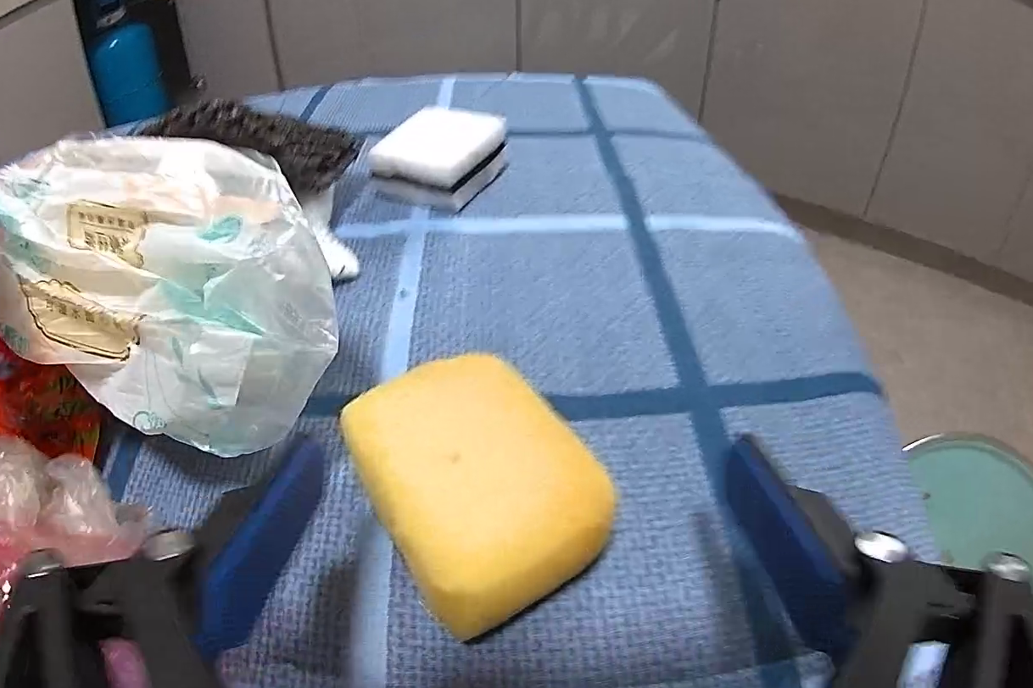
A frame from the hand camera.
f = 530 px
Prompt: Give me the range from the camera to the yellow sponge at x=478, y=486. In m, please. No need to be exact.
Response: Approx. 0.12m.

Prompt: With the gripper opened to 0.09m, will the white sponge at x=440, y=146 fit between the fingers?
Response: Yes.

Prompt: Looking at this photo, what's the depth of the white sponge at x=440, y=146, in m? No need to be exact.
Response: Approx. 0.26m.

